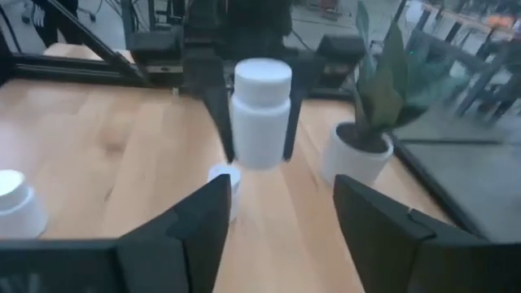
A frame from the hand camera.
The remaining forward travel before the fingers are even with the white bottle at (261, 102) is 59 millimetres.
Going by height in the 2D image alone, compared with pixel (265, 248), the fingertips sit higher.
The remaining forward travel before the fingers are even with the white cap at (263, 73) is 67 millimetres.
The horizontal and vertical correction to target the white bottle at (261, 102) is 10 millimetres to the left and 25 millimetres up.
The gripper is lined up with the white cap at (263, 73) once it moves 9 millimetres to the left and 41 millimetres up.
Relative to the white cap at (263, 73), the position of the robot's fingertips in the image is lower.
